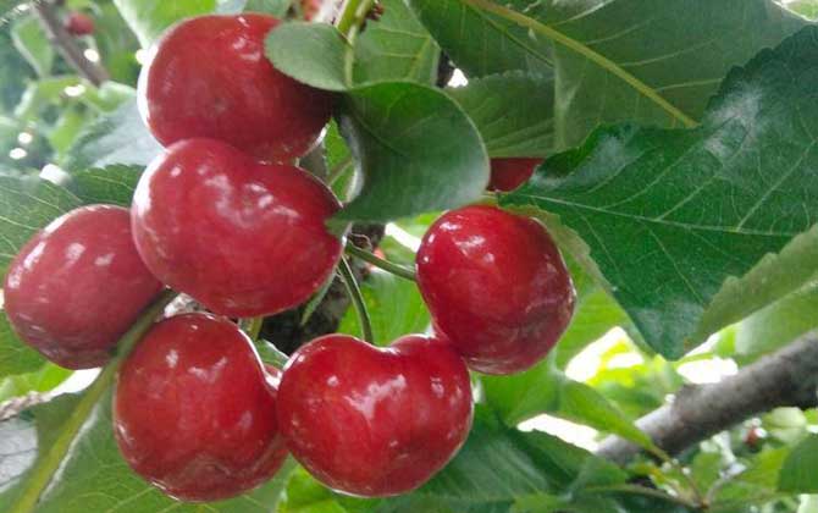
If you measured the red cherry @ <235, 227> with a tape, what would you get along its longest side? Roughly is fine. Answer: 26 millimeters
